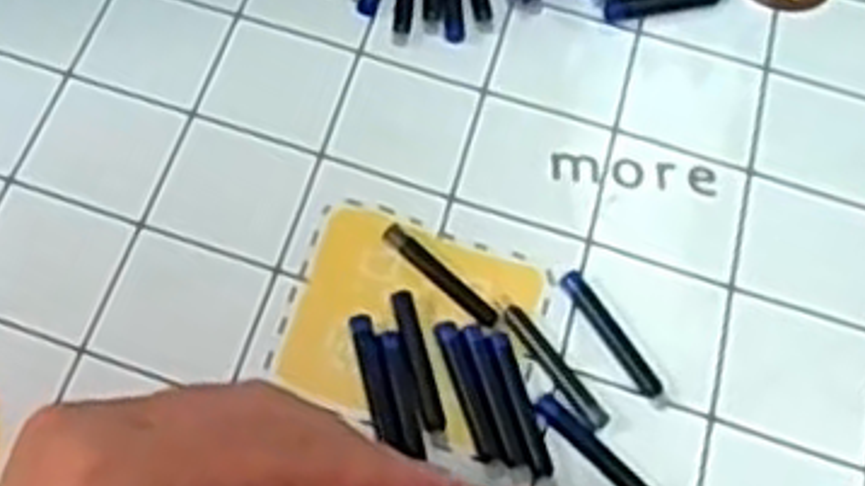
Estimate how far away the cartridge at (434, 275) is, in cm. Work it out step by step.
Opposite edges: (387, 227), (496, 326)
Physical size ≈ 4.8 cm
Apparent size = √((496 - 387)² + (326 - 227)²) = 147 px
Focal length ≈ 1400 px
Distance from the camera = focal length × physical size / apparent size = 1400 × 4.8 / 147 = 45.7 cm
